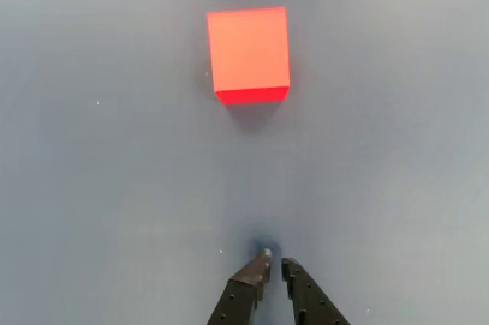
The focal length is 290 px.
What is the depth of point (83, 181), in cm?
15.5
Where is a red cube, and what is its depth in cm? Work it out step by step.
Pixel: (248, 52)
Opposite edges: (210, 59), (288, 53)
Size in the image = sqrt((288 - 210)^2 + (59 - 53)^2) = 78 px
Physical size: about 3.1 cm
Depth = focal length * physical size / size in the image = 290 * 3.1 / 78 = 11.5 cm
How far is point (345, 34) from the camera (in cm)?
15.4
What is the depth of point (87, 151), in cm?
15.4
